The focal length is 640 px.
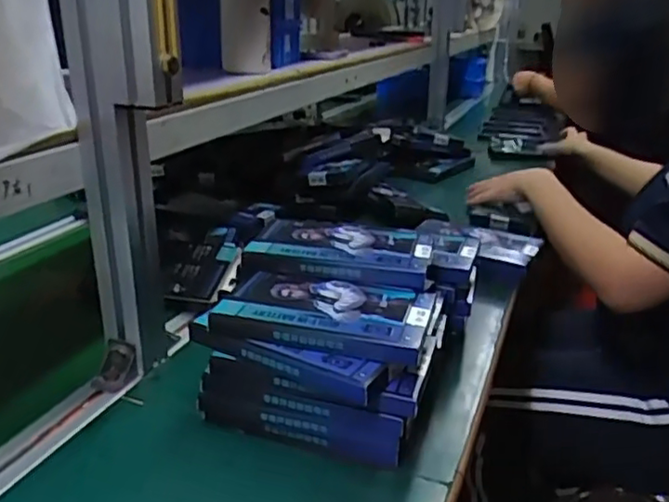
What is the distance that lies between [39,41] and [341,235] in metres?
0.32

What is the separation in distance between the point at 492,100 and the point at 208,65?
1112 millimetres

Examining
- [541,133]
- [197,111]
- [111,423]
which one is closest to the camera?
[111,423]

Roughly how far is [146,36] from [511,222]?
24.56 inches

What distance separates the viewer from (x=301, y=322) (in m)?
0.49

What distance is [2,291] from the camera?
0.82 meters

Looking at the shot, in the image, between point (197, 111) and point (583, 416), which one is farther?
point (583, 416)

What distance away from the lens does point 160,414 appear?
546 mm

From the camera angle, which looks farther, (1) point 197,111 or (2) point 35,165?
(1) point 197,111

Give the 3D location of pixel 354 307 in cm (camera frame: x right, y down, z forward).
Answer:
(1.6, 4.4, 50.7)

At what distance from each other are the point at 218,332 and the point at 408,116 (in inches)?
62.53

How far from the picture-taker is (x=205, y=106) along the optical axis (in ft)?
2.26

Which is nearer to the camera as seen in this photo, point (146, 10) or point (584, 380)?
point (146, 10)

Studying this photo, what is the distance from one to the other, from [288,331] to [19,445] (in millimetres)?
234

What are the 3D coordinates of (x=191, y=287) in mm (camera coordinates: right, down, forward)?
(-161, 41, 722)

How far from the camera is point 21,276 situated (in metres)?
0.82

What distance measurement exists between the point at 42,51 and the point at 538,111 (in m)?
1.50

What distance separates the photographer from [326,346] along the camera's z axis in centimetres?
47.5

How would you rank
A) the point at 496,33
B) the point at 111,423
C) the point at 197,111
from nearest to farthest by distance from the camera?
the point at 111,423
the point at 197,111
the point at 496,33

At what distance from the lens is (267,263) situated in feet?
1.89

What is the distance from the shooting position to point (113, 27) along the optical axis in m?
0.48

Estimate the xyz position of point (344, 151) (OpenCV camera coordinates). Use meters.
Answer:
(0.016, -0.159, 1.022)

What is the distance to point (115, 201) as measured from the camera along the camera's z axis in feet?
1.76
